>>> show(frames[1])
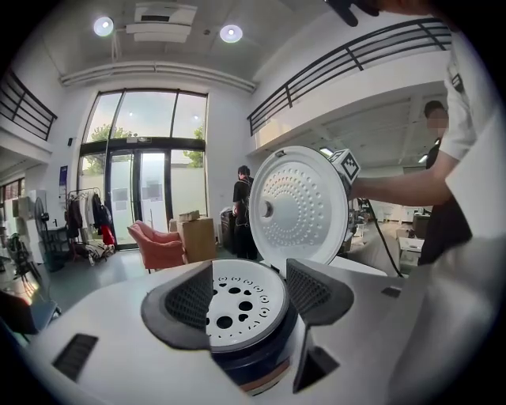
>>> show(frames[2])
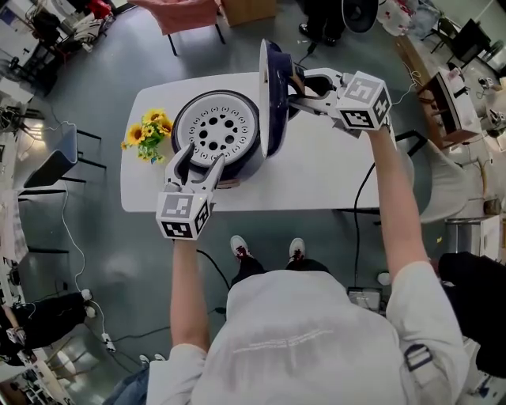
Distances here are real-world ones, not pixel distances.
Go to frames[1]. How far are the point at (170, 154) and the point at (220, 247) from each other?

2.72 m

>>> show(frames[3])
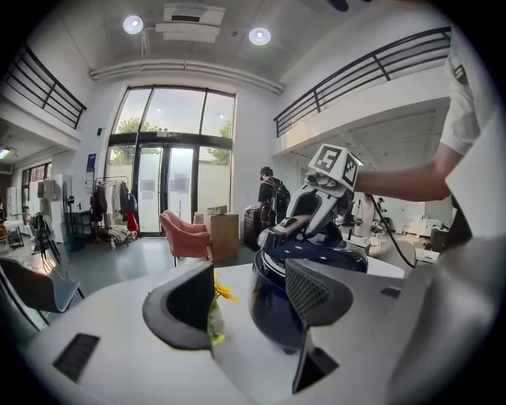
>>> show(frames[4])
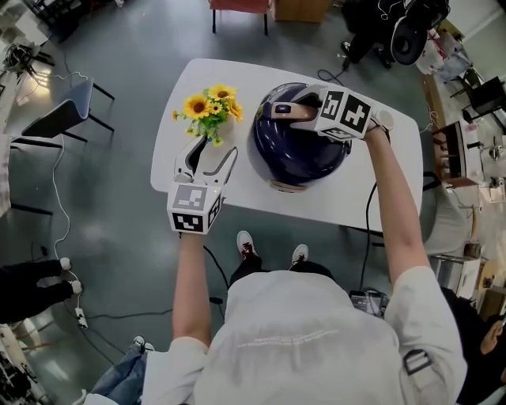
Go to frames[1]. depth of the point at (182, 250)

1.50 m

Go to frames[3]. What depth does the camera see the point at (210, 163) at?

3.14 m

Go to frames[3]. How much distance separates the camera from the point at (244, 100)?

3.13 m

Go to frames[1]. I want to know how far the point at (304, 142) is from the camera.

3.15 m

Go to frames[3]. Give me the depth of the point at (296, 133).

2.62 m

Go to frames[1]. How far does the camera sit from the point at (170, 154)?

2.63 m

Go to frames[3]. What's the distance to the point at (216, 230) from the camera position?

1.92 m

